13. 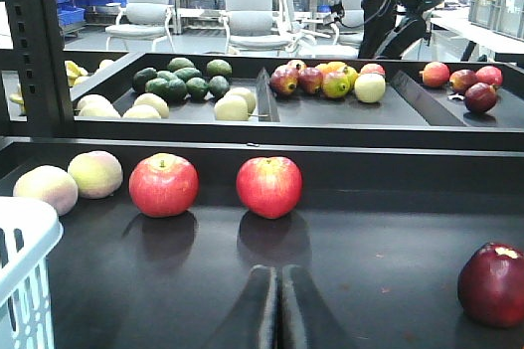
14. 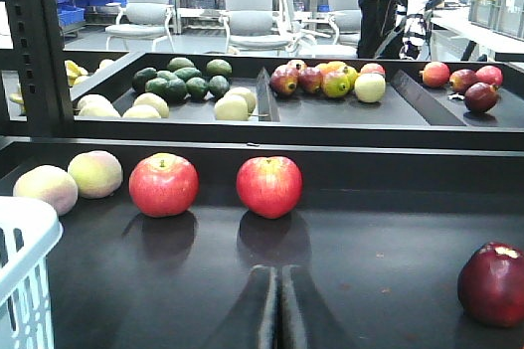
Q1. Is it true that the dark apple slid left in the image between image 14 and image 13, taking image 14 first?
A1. yes

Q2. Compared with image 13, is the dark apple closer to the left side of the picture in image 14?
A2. no

